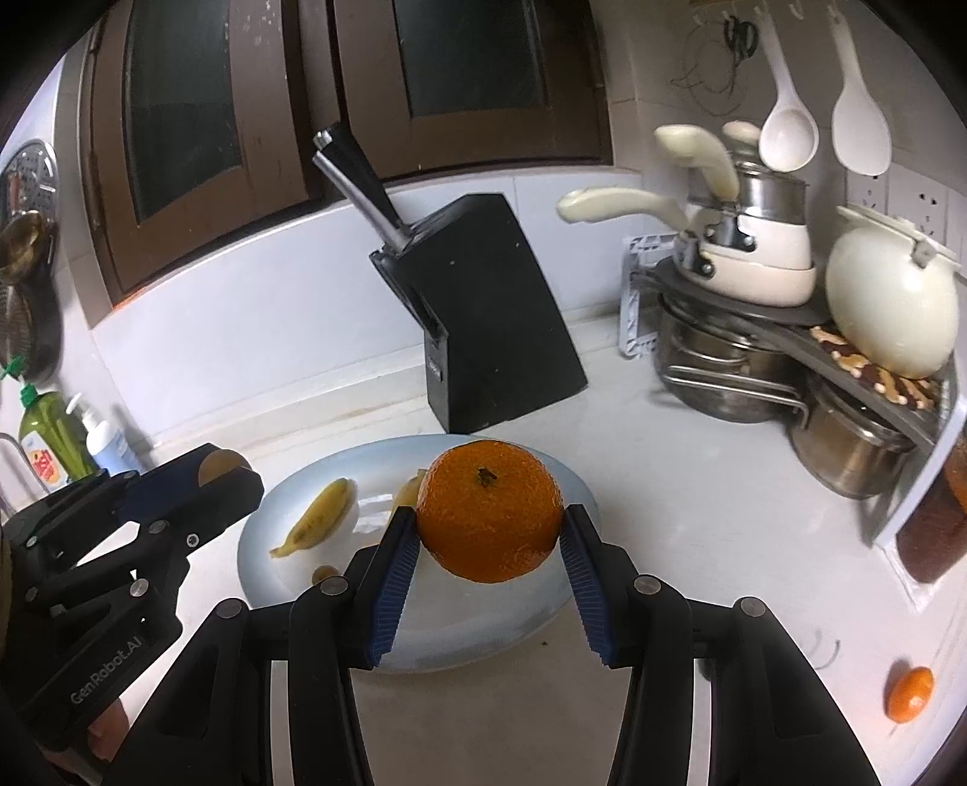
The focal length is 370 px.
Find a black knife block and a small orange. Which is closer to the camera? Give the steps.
Black knife block: pixel (501, 358), depth ~ 35.9 cm
Small orange: pixel (488, 503), depth ~ 10.2 cm
Compare the depths: 10.2 < 35.9
Answer: small orange
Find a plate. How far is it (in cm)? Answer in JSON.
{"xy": [454, 620], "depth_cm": 22.9}
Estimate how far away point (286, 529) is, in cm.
30.3
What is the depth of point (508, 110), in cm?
36.3
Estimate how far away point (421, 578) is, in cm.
25.9
